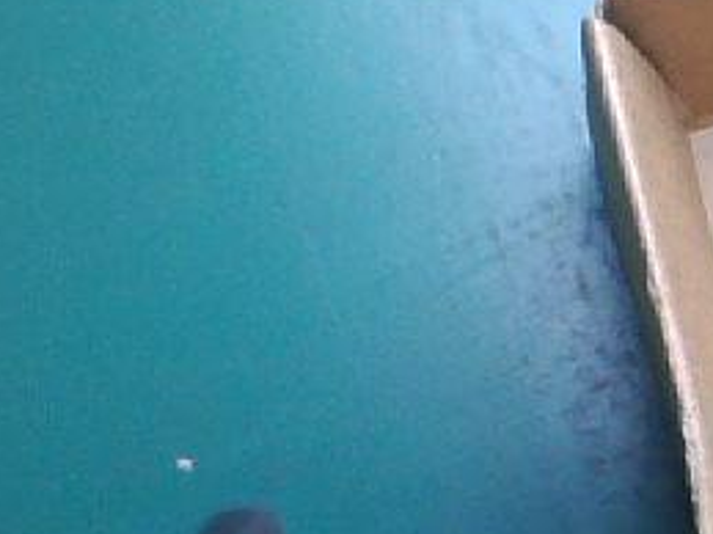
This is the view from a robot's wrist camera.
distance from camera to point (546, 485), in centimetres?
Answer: about 34.8 cm
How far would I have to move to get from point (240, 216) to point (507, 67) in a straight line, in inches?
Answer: about 3.2 in
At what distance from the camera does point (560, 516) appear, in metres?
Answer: about 0.346 m
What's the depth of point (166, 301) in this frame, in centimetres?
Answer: about 37.2 cm
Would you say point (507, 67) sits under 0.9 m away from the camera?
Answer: yes
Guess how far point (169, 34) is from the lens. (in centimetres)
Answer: about 38.1 cm
